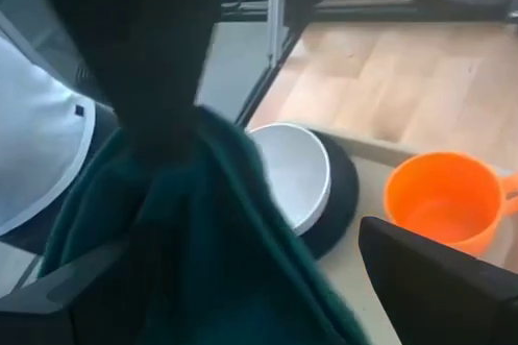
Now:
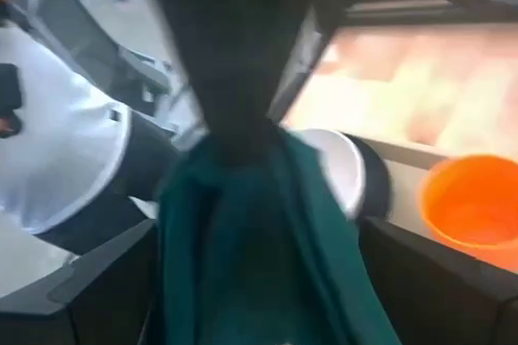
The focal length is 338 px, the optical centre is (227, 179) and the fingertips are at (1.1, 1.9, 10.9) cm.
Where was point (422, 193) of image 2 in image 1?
[387, 191]
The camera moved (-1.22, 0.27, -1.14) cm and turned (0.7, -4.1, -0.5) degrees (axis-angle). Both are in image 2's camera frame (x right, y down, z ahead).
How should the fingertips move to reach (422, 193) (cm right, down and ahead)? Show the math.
Match in image 1: (387, 191)
Lens distortion: small
With the camera's turn undone = (387, 191) rotated by (-0.7, 4.1, 0.5) degrees = (418, 197)
Disparity in x = 418 - 422 = -4 px, too small to triangulate
Depth ≈ 30.8 cm
Right of the camera = (x - centre x) · depth / focal length = (422 - 227) · 30.8 / 338 = 17.8 cm
Down from the camera = (y - centre y) · depth / focal length = (193 - 179) · 30.8 / 338 = 1.3 cm
Offset = (right, down, depth) - fingertips = (17.8, 1.3, 30.8) - (1.1, 1.9, 10.9) = (16.7, -0.6, 19.9) cm
Would closing now pinch that exact spot? no
